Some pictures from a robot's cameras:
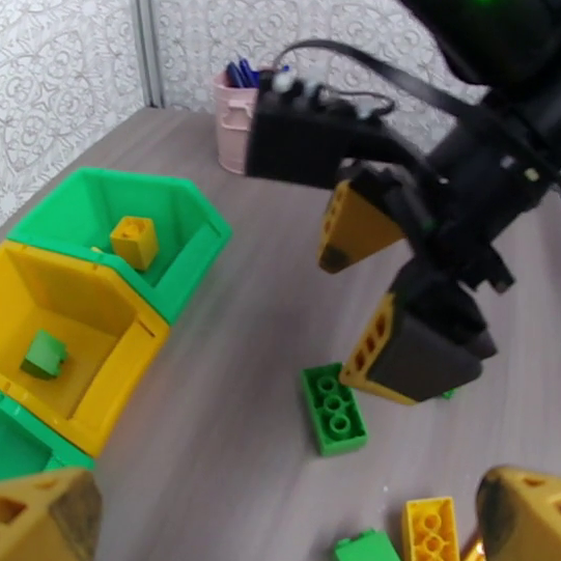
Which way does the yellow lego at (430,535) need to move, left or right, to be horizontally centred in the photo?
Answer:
Left
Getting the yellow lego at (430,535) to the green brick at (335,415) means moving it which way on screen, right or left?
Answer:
Left
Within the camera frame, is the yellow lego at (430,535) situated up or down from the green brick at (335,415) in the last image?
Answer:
Down
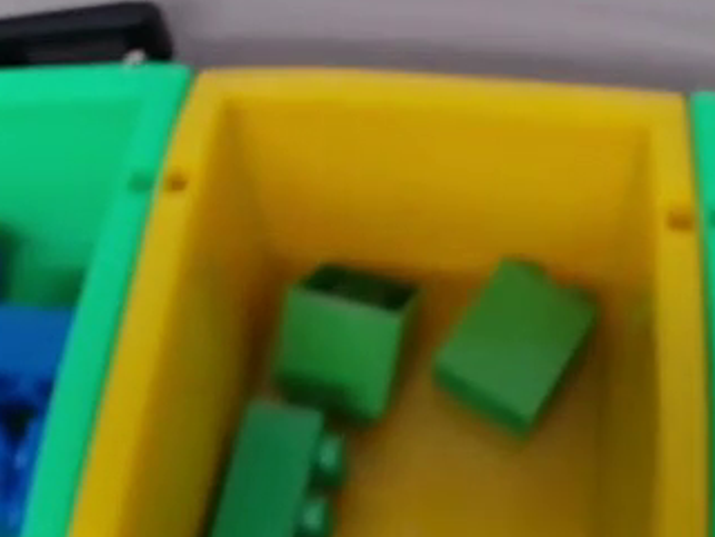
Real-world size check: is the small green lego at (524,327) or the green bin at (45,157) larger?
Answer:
The green bin
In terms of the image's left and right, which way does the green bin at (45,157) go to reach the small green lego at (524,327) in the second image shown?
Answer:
Right
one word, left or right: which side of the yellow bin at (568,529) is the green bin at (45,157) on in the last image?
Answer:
Left
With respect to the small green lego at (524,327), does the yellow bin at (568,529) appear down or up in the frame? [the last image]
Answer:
Down
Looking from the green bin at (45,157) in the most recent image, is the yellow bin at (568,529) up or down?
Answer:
Down
